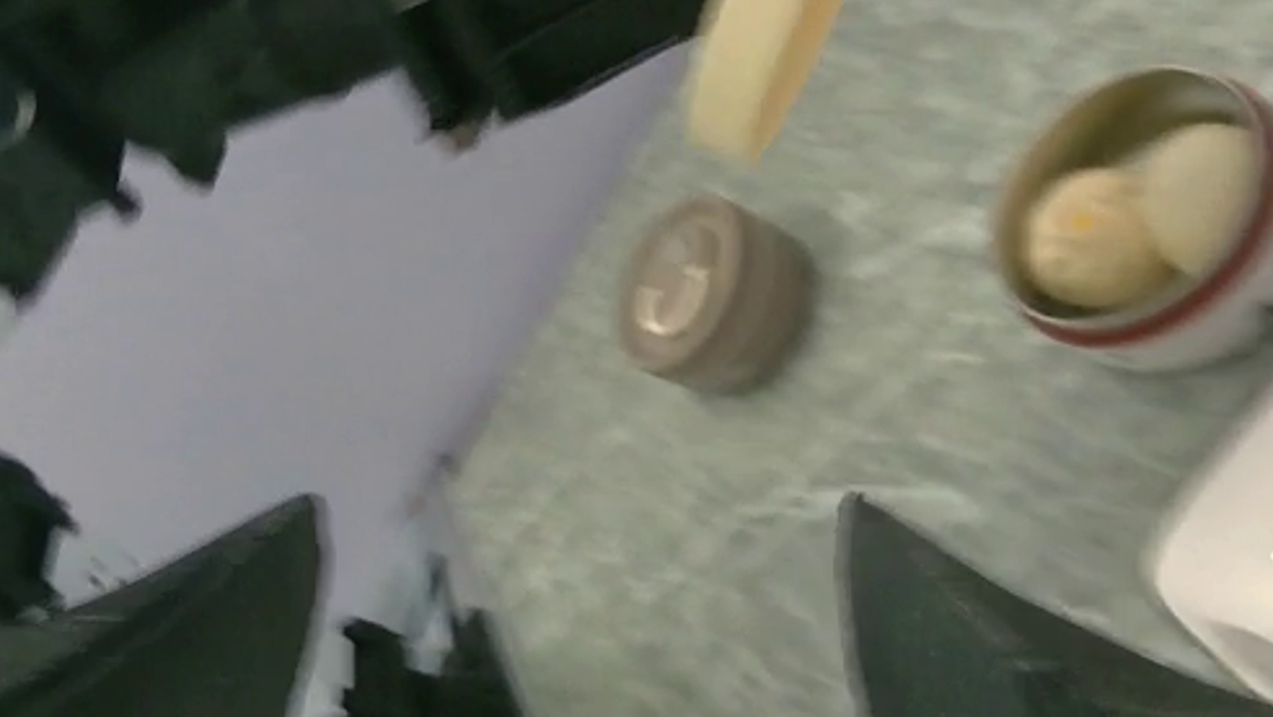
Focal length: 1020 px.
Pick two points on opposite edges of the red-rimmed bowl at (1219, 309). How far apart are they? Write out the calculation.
True size ≈ 12.1 cm
Edges: (1060, 118), (1262, 333)
Size in the image = √((1262 - 1060)² + (333 - 118)²) = 295 px
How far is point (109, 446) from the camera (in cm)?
84.8
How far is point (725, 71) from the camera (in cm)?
29.0
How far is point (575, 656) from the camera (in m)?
0.69
